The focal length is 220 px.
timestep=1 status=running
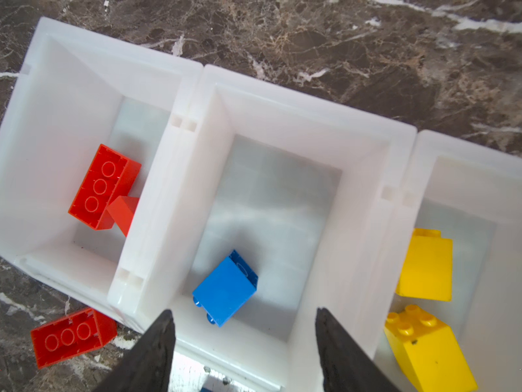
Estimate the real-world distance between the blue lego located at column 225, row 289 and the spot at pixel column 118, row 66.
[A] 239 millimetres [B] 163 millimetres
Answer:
[B]
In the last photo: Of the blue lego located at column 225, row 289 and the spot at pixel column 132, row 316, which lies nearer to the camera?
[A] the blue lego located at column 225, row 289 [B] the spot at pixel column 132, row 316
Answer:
[B]
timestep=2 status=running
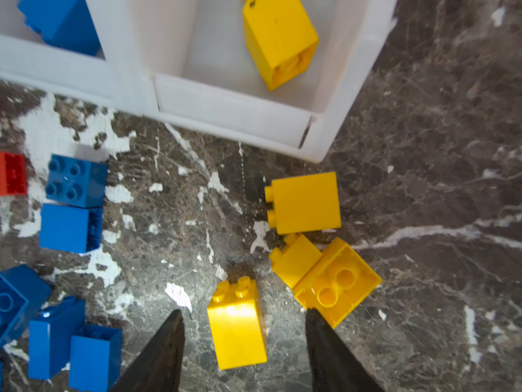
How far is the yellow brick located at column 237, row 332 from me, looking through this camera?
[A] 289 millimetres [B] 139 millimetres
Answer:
[B]
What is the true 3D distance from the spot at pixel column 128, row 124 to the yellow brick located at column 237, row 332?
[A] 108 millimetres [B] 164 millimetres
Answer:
[B]
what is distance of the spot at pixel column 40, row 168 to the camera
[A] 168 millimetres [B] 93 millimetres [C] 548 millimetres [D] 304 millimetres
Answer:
[A]
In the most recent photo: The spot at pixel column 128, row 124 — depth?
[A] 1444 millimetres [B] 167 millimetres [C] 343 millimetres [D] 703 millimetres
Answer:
[B]
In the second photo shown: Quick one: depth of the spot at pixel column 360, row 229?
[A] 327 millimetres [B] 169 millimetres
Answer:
[B]
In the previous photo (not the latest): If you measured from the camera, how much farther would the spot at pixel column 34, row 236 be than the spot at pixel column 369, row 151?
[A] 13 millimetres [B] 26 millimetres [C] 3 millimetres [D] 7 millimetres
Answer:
[B]
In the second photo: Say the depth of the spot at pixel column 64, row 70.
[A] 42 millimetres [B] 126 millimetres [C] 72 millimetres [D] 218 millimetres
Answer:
[B]
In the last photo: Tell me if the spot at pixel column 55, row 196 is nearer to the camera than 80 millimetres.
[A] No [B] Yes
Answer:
[A]
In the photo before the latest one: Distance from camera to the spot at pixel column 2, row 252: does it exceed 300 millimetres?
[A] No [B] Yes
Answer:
[A]
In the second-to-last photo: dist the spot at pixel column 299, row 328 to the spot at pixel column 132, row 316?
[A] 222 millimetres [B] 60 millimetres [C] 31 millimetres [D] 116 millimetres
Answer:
[D]
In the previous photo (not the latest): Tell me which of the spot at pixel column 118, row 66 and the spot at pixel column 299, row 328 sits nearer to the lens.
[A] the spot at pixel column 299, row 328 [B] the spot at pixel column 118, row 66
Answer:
[B]
